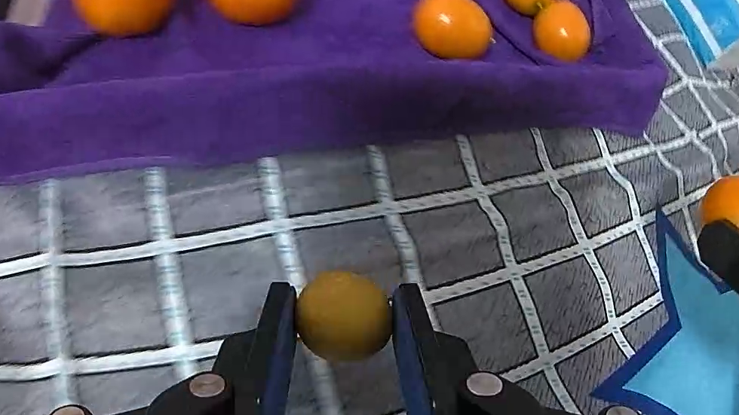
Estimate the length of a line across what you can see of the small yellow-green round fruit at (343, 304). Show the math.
Physical size ≈ 2.3 cm
Edge pixels: (343, 271), (343, 361)
Size in the image = 361 - 271 = 90 px
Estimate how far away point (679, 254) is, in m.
0.193
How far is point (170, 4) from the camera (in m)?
0.181
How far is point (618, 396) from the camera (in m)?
0.146
